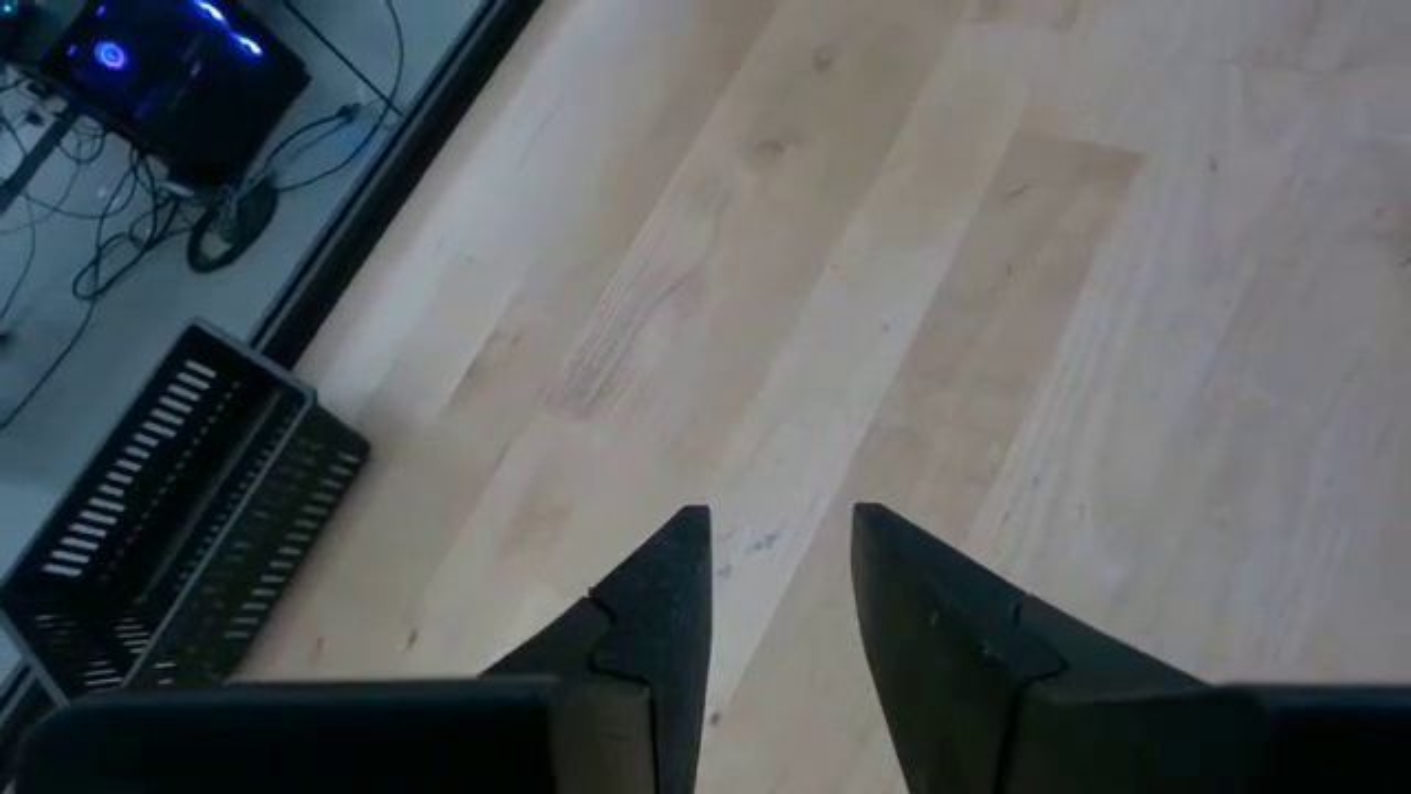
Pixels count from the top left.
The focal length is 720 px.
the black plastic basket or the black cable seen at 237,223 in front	the black plastic basket
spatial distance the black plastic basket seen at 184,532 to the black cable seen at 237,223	197.7 centimetres
